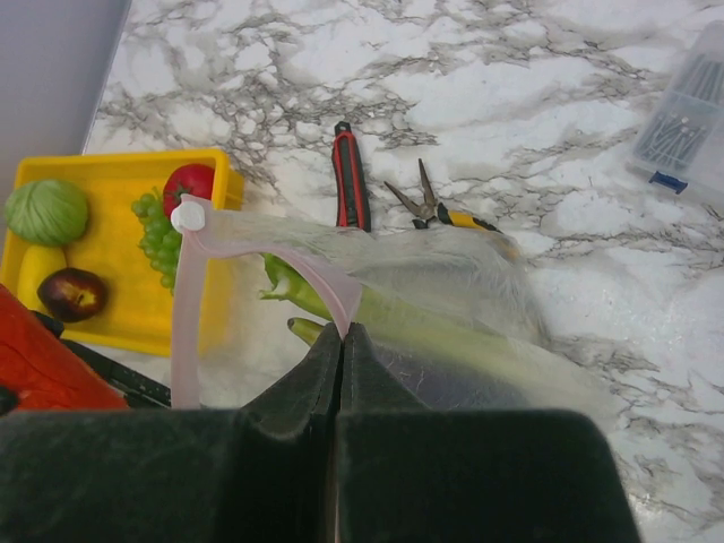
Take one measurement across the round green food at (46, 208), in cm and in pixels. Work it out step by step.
Physical span ≈ 8.8 cm
Edges: (46, 180), (46, 244)
Span in the image = 244 - 180 = 64 px
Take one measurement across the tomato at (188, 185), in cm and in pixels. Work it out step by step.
Physical span ≈ 6.6 cm
Edges: (163, 197), (213, 175)
Span in the image = √((213 - 163)² + (197 - 175)²) = 55 px
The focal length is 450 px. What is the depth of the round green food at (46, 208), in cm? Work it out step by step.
Depth = focal length · physical span / span in the image = 450 · 8.8 / 64 = 61.9 cm
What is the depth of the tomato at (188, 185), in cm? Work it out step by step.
Depth = focal length · physical span / span in the image = 450 · 6.6 / 55 = 54.0 cm
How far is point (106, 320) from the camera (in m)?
0.626
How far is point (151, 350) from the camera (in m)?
0.529
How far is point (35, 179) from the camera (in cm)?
65.0
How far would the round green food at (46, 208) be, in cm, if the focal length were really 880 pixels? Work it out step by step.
Depth = focal length · physical span / span in the image = 880 · 8.8 / 64 = 121.0 cm
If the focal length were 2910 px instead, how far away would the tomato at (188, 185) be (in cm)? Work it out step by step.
Depth = focal length · physical span / span in the image = 2910 · 6.6 / 55 = 349.2 cm
